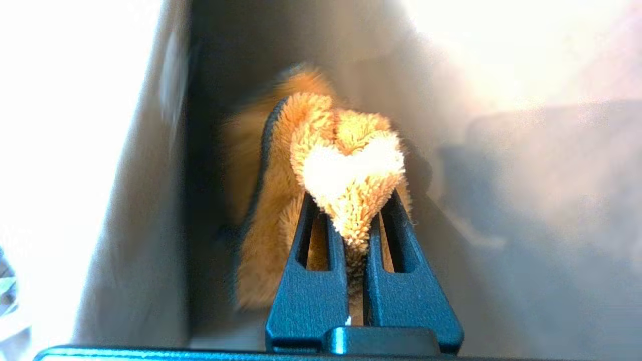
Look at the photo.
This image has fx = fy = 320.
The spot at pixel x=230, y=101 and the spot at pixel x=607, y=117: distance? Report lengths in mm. 164 millimeters
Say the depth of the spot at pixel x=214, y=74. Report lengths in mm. 183 millimeters
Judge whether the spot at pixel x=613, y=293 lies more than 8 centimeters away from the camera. Yes
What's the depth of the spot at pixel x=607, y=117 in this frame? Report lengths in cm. 9.1 centimeters
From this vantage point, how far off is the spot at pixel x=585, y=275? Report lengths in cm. 10.9 centimeters
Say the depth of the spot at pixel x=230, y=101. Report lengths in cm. 18.3 centimeters
